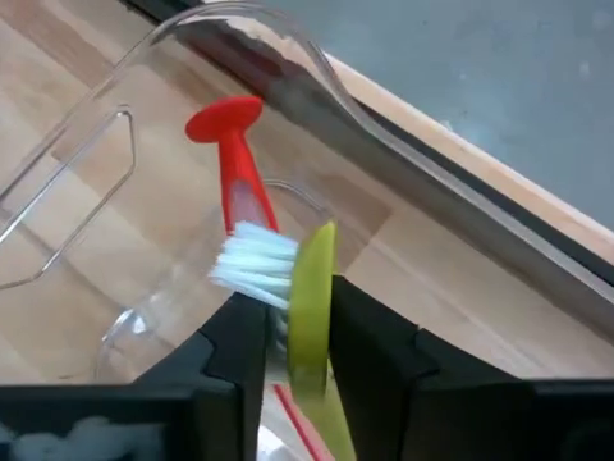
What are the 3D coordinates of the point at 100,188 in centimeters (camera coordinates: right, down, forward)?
(-11.3, -2.3, 21.7)

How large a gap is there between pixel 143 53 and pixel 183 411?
249 mm

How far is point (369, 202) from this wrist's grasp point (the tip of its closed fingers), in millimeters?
110

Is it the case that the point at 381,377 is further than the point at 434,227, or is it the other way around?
the point at 434,227

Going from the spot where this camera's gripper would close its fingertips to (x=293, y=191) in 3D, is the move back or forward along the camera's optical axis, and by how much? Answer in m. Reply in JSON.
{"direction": "forward", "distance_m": 0.103}

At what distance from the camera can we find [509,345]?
19.5 centimetres

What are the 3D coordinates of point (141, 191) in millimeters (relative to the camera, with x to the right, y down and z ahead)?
(-89, -21, 216)

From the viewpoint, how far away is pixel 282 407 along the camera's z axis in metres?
0.192

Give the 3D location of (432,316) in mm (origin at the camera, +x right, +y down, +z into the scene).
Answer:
(57, 40, 198)

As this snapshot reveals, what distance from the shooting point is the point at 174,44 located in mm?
235

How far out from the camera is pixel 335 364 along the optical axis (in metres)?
0.094

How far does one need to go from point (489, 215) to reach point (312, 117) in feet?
0.321

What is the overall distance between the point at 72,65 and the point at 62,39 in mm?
21

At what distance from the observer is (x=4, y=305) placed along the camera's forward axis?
0.671 ft

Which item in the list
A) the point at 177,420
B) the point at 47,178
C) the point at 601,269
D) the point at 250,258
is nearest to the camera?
the point at 177,420

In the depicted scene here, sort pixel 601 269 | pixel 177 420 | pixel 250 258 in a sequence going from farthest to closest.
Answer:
pixel 601 269 > pixel 250 258 > pixel 177 420

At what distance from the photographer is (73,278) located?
207 mm

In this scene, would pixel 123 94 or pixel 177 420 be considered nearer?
pixel 177 420

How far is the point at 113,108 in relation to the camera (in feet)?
0.746

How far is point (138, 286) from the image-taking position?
0.205m

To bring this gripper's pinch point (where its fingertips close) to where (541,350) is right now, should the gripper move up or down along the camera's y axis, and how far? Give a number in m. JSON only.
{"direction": "down", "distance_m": 0.035}

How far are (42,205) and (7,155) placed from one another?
0.137ft

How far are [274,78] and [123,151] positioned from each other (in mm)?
92

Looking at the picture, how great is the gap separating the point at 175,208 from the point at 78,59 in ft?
0.381

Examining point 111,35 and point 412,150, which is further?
point 111,35

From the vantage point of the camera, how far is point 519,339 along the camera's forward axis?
0.195 meters

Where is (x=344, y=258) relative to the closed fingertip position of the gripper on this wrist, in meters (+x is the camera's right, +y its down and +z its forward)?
(0.019, -0.004, 0.095)
